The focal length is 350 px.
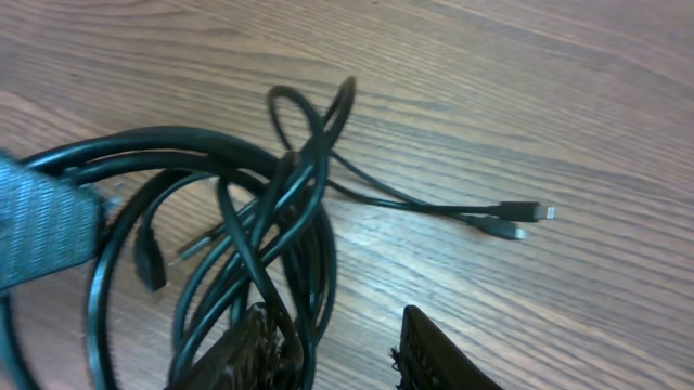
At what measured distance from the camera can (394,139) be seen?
269 millimetres

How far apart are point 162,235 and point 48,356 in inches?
4.05

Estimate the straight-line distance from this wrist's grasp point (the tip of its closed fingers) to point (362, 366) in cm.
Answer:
15.5

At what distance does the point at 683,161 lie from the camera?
265mm

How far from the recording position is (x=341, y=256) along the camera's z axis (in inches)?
9.70

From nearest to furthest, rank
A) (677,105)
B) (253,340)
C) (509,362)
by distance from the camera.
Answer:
(253,340)
(509,362)
(677,105)

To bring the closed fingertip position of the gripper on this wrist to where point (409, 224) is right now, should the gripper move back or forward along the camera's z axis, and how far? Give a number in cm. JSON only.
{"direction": "forward", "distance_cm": 15.8}

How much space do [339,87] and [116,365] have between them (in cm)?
25.1

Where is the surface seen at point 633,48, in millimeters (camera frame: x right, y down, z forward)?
(242, -121, 291)

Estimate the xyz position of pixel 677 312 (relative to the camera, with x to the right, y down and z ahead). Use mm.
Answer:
(226, 81, 237)

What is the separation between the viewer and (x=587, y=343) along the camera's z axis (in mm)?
232

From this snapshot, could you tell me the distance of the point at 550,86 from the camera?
0.924ft

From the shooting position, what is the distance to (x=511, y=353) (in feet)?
0.756

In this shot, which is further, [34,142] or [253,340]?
[34,142]

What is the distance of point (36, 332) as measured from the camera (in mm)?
233

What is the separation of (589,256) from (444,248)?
0.103 metres

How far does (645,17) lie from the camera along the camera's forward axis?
0.299m

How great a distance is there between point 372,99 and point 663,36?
0.830 feet

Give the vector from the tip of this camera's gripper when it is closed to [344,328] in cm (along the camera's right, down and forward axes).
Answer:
(0.0, 5.6, 13.9)

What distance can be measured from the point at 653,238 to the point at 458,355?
0.273 meters

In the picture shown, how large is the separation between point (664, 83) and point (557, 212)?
0.148 metres

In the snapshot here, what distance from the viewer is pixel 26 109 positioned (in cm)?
27.6

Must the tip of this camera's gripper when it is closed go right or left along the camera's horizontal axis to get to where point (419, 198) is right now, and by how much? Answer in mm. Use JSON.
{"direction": "right", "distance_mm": 55}

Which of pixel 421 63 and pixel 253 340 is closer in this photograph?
pixel 253 340

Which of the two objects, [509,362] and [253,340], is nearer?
[253,340]

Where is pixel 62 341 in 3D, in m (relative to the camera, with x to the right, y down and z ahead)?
(-0.187, 0.099, 0.232)

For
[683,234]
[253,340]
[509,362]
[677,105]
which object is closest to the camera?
[253,340]
